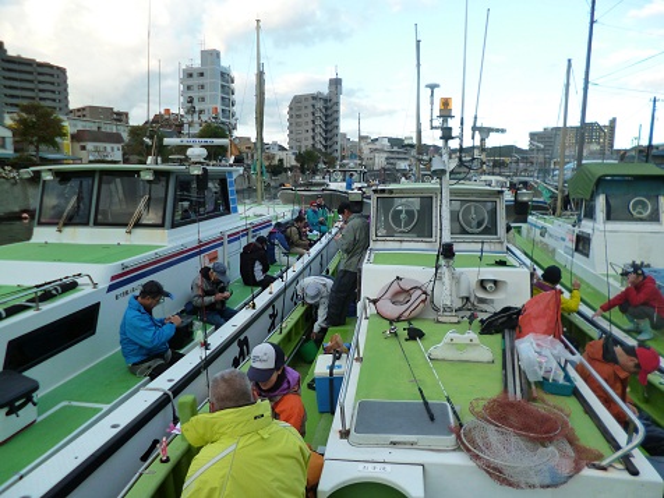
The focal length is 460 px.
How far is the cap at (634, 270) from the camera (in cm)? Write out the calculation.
Edges: (619, 273), (644, 270)
Actual span ≈ 28.2 cm
Span in the image = √((644 - 619)² + (273 - 270)²) = 25 px
Distance from the camera = focal length · actual span / span in the image = 460 · 28.2 / 25 = 518.9 cm
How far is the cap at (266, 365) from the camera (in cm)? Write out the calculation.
Edges: (265, 342), (265, 382)
Actual span ≈ 21.8 cm
Span in the image = 382 - 342 = 40 px
Distance from the camera = focal length · actual span / span in the image = 460 · 21.8 / 40 = 250.7 cm
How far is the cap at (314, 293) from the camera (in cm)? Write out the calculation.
Edges: (312, 281), (312, 304)
Actual span ≈ 25.4 cm
Span in the image = 304 - 281 = 23 px
Distance from the camera = focal length · actual span / span in the image = 460 · 25.4 / 23 = 508.0 cm
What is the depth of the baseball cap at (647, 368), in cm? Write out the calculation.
Edges: (640, 346), (644, 385)
Actual span ≈ 27.5 cm
Span in the image = √((644 - 640)² + (385 - 346)²) = 39 px
Distance from the camera = focal length · actual span / span in the image = 460 · 27.5 / 39 = 324.4 cm
